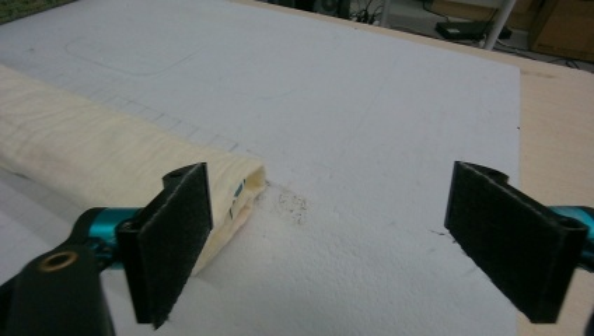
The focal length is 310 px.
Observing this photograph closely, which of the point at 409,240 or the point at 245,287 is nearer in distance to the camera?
the point at 245,287

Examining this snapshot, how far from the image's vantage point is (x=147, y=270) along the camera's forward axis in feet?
0.211

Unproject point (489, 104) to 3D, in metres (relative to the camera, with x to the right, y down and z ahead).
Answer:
(0.179, -0.059, 0.279)

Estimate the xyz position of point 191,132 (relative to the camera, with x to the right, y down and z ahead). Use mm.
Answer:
(-84, -29, 243)

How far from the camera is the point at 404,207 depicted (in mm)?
196

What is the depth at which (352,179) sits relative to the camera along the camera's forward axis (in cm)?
21.1

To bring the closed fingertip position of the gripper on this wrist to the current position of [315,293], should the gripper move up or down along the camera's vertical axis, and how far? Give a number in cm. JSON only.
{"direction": "down", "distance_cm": 5.6}

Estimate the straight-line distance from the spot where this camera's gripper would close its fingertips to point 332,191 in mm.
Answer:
94

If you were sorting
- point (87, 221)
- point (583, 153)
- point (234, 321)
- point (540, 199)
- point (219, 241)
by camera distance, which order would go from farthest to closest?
point (583, 153), point (540, 199), point (219, 241), point (234, 321), point (87, 221)

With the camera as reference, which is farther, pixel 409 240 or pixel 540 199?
pixel 540 199

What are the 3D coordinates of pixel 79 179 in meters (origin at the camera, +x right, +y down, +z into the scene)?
(-0.128, 0.007, 0.177)

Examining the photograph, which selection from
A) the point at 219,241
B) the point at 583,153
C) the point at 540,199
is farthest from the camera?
the point at 583,153

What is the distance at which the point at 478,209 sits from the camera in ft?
0.281

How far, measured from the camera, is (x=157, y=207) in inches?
2.81

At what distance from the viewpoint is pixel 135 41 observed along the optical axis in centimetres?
35.9

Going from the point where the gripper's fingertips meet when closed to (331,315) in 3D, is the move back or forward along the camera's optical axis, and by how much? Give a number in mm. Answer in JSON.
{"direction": "forward", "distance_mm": 37}

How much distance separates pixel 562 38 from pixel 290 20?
2069 millimetres

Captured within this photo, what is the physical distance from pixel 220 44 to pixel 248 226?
0.844ft

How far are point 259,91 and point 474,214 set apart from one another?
23.3 cm

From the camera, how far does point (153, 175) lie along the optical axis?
0.182 meters

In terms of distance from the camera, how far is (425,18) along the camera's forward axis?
2113 millimetres

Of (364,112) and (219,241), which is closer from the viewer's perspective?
(219,241)

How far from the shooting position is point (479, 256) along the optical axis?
0.280 ft

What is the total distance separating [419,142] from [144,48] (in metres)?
0.313

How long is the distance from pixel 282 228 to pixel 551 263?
135mm

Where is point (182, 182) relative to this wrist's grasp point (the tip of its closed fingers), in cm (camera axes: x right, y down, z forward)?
(-4.0, -0.4, -2.8)

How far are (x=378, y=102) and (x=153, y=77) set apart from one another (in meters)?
0.220
